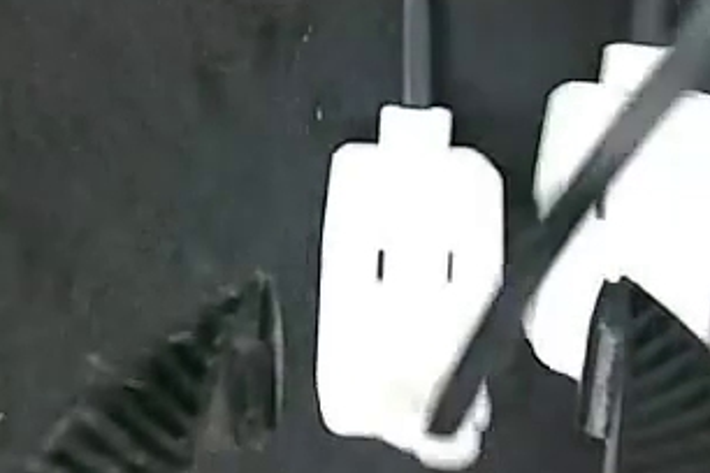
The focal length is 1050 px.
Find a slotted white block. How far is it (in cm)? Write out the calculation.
Location: (409, 263)
Endpoints: (395, 445), (423, 110)
Size in the image = sqrt((423 - 395)**2 + (445 - 110)**2) = 336 px
True size ~ 6.0 cm
Depth = focal length * true size / size in the image = 1050 * 6.0 / 336 = 18.8 cm
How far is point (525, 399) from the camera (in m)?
0.203
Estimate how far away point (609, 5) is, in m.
0.189
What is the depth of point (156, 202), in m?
0.190
